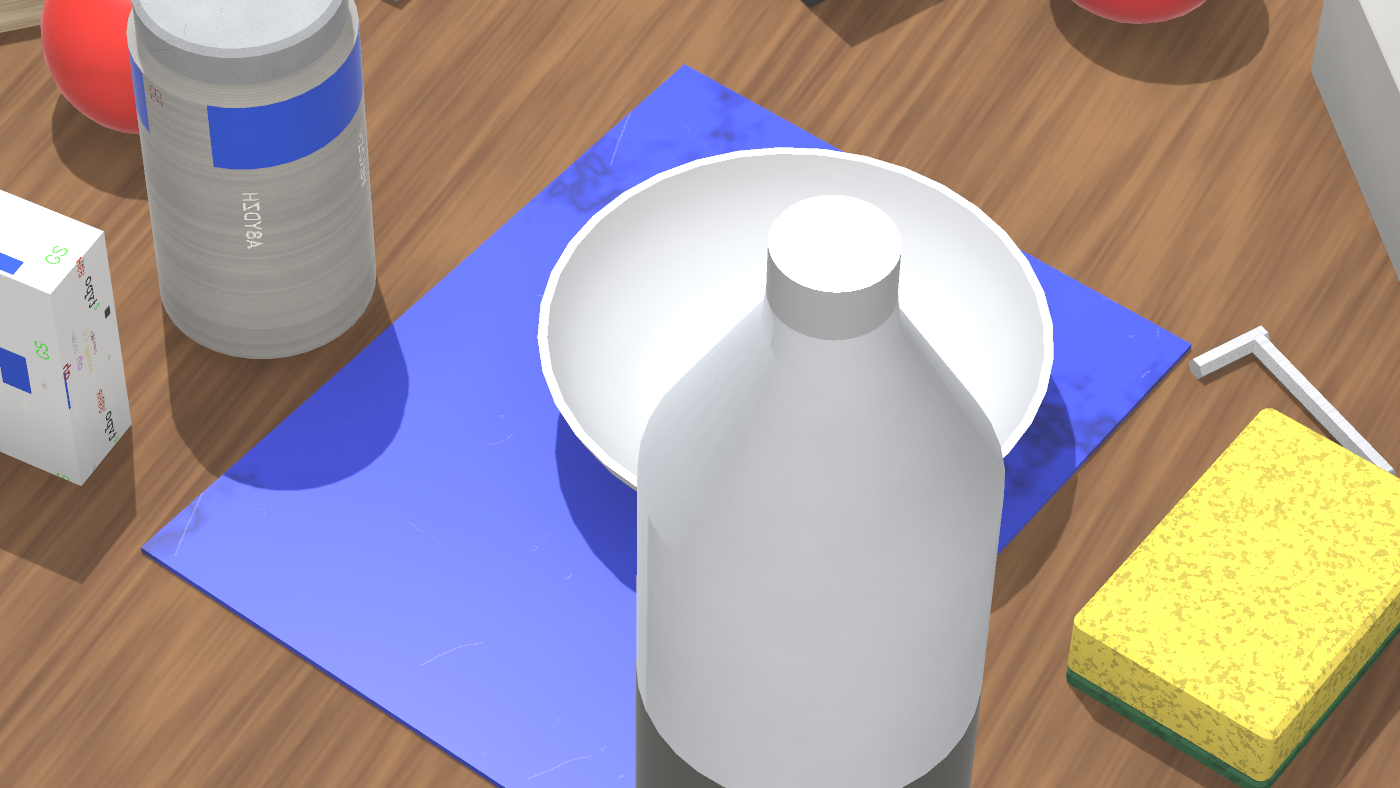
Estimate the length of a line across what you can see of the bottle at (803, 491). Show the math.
Actual span ≈ 8.7 cm
Edges: (637, 490), (1003, 493)
Apparent span = √((1003 − 637)² + (493 − 490)²) = 366 px
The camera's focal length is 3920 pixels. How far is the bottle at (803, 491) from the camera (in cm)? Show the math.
Depth = focal length × actual span / apparent span = 3920 × 8.7 / 366 = 93.2 cm
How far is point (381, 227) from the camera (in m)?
1.308
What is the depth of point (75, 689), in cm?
118.0
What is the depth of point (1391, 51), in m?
1.283
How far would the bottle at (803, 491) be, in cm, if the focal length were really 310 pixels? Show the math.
Depth = focal length × actual span / apparent span = 310 × 8.7 / 366 = 7.4 cm
